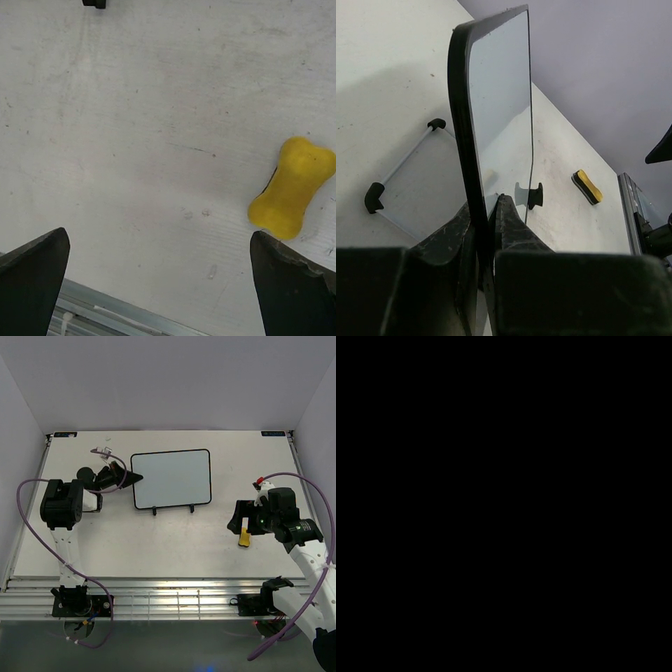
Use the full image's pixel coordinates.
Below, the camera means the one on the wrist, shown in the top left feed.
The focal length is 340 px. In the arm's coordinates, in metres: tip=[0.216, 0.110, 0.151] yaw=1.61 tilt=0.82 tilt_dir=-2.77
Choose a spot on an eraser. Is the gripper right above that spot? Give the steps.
Eraser: at (292, 188)
Going straight down, the gripper lands at: (221, 199)
Gap right in the image ≈ 0.056 m
Gap up in the image ≈ 0.013 m
Image right, in the arm's axes = (cos(yaw), sin(yaw)) = (cos(1.61), sin(1.61)) = (-0.039, 0.999)
Image up, in the arm's axes = (-sin(yaw), cos(yaw)) = (-0.999, -0.039)
Move = gap right · image right + gap up · image up = 0.056 · (-0.039, 0.999) + 0.013 · (-0.999, -0.039) = (-0.015, 0.055) m
Target = tip + move = (0.216, 0.110) + (-0.015, 0.055) = (0.201, 0.165) m
Length of the move = √((-0.015)² + 0.055²) = 0.057 m
Lined up (within 0.02 m)? 0.057 ≥ 0.02, so no
